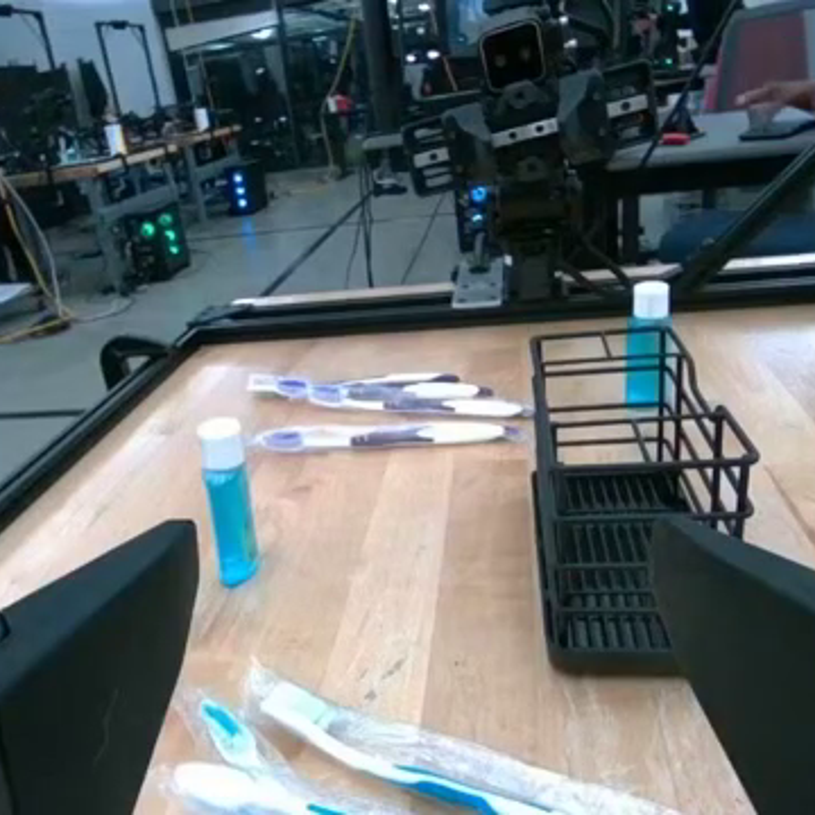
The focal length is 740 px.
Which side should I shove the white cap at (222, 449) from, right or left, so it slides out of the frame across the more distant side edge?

Left.

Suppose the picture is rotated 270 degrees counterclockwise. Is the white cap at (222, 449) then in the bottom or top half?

Top.

